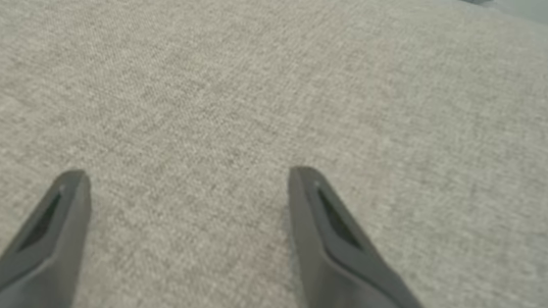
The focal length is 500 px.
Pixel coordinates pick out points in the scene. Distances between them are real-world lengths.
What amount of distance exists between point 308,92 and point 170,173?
0.05 metres

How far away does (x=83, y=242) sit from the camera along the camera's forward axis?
3.65 inches

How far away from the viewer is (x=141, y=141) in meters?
0.12

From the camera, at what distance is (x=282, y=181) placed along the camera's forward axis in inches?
4.57

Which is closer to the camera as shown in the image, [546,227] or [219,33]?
[546,227]

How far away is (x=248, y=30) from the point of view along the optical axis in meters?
0.16

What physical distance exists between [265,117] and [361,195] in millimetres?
31

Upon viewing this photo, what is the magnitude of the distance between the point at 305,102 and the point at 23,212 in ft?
0.25

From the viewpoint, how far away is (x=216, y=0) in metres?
0.18

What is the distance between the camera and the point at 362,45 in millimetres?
168

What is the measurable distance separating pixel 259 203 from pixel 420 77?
7.4cm

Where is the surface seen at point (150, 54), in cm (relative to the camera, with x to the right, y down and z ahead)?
(-3.6, -2.9, 14.4)

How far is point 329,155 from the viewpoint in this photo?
125mm

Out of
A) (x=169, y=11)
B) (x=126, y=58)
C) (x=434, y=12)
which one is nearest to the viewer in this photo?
(x=126, y=58)

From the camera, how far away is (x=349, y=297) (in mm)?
82

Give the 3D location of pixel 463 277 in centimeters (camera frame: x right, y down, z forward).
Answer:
(3.6, 2.4, 10.7)

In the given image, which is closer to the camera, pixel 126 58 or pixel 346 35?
pixel 126 58

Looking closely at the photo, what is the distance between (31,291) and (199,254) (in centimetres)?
3.4

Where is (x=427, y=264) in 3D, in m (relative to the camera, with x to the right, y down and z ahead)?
(0.029, 0.022, 0.107)

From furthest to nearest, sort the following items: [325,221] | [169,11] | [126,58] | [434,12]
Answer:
[434,12], [169,11], [126,58], [325,221]

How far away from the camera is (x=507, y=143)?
0.463ft

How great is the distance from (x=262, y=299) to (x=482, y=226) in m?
0.05

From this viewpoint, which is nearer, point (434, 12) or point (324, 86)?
point (324, 86)
